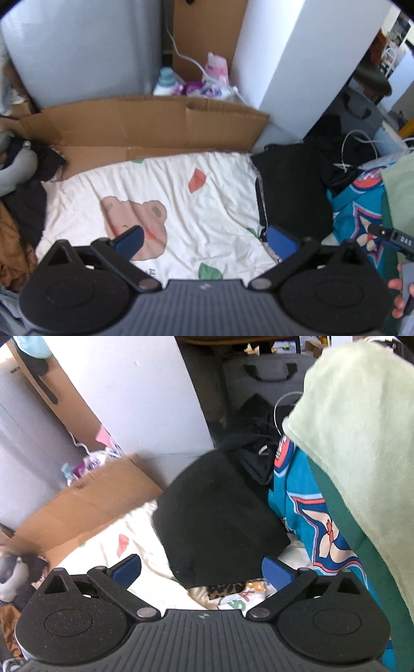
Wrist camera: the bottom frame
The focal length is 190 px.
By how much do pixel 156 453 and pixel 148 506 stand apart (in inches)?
6.77

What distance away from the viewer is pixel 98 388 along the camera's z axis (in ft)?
1.065

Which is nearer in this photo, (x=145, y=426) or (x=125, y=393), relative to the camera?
(x=125, y=393)

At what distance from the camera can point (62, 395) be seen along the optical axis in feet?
1.614

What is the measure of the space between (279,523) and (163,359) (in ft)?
1.526

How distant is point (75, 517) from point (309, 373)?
79.2 cm

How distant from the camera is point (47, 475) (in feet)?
1.719

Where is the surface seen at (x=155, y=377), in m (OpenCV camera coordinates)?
(-0.114, -0.306, 0.355)

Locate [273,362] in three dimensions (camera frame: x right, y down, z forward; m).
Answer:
(0.236, -0.512, 0.490)

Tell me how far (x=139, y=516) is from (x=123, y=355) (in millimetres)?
478

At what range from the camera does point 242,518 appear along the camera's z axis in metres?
0.453

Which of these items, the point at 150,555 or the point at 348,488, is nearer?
the point at 348,488

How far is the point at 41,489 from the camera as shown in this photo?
0.529 m

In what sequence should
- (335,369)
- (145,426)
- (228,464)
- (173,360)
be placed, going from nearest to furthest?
(335,369), (173,360), (145,426), (228,464)

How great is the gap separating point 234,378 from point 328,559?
0.633 meters

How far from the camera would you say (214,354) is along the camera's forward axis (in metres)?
0.445

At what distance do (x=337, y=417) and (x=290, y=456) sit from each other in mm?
143

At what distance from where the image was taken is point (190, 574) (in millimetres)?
434

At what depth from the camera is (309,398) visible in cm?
17.8

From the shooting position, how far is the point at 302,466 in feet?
0.878

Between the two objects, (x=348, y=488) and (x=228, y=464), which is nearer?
(x=348, y=488)

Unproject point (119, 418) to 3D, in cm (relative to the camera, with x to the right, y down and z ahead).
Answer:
(-21.1, -22.8, 40.7)

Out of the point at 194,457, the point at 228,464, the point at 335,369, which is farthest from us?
the point at 194,457
